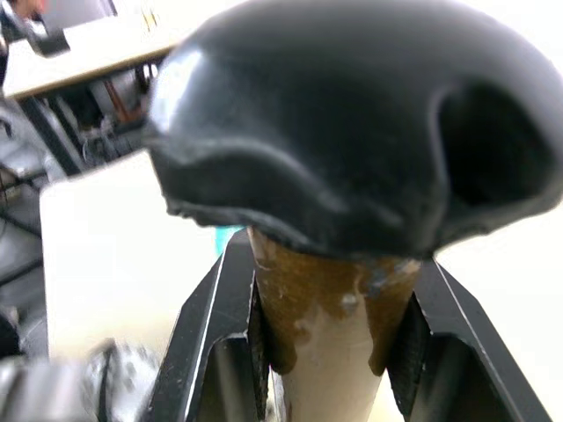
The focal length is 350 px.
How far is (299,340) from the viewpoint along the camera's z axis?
0.06 m

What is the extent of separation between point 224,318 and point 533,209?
0.167 ft

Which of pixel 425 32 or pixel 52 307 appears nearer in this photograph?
pixel 425 32

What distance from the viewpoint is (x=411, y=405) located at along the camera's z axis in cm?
6.3

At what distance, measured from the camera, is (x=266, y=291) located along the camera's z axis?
0.06 metres

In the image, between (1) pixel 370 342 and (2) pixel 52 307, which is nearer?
(1) pixel 370 342

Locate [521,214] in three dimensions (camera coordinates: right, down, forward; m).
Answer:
(0.036, 0.001, 0.050)

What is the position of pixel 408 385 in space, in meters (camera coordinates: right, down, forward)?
(0.024, 0.033, 0.064)

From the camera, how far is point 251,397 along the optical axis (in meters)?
0.06

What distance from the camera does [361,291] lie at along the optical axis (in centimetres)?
5.3

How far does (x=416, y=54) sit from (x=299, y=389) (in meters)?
0.07

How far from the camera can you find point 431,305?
0.202 ft

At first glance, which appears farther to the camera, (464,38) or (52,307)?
(52,307)

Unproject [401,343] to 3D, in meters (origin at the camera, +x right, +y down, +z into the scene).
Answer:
(0.023, 0.026, 0.066)

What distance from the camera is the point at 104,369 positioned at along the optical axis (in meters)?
0.25

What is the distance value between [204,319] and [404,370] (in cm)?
3.9

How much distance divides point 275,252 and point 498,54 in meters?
0.04

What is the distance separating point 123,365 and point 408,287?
0.892ft

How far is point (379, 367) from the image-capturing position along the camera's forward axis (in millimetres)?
69

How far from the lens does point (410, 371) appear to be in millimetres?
63

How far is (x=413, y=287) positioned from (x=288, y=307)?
0.02 metres
